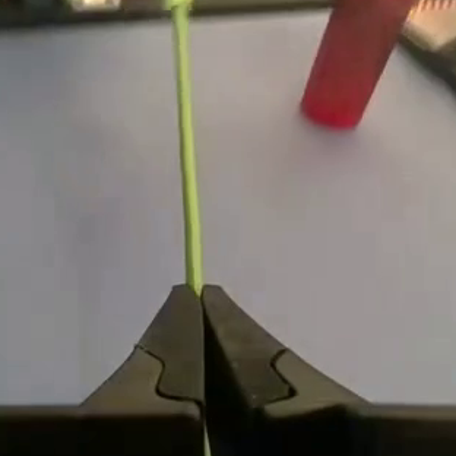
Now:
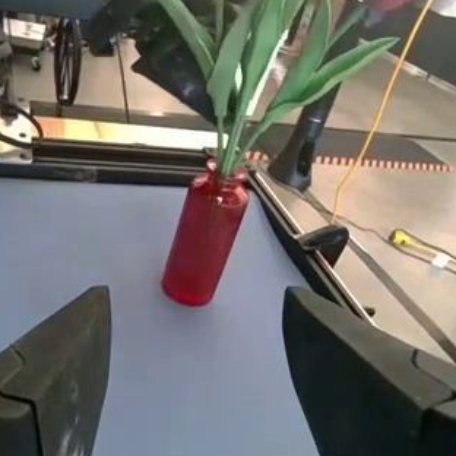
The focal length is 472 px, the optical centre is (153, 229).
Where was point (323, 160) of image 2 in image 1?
hidden
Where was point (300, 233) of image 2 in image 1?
[437, 44]
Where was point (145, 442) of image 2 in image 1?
[343, 262]
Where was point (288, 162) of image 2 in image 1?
hidden
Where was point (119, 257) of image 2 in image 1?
[247, 91]
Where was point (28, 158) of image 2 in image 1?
[116, 1]
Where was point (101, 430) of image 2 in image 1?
[294, 255]
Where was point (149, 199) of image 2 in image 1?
[257, 30]
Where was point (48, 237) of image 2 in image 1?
[165, 79]
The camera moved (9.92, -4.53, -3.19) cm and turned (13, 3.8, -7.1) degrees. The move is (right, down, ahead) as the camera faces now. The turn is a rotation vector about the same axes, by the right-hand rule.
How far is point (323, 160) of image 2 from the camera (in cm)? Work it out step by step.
In image 1: hidden, so can't triangulate
Depth ≈ 321.0 cm
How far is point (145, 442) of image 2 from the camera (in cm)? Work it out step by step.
In image 1: (343, 262)
Lens distortion: small
Without the rotation = (343, 262) rotated by (-13, -3.8, 7.1) degrees = (303, 393)
Disparity in x = 303 - 145 = 158 px
Pixels from centre = 303 - 153 = 150 px
Depth = (focal length · move right - pixels from centre · move ahead) / disparity = (472 · 9.92 - 150 · (-3.19)) / 158 = (4682.24 - (-478.5)) / 158 = 5160.74 / 158 = 32.7 cm
